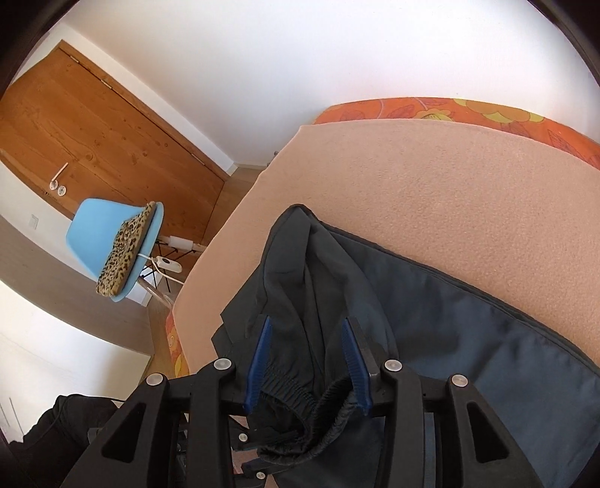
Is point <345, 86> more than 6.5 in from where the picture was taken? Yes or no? yes
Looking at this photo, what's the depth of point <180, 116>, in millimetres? It's 1097 mm away.
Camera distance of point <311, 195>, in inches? Roughly 12.2 in.
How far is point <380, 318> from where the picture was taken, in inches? Maybe 6.2 in.
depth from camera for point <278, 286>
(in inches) About 7.6 in.
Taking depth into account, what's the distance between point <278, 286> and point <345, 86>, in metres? They're about 0.450 m apart.
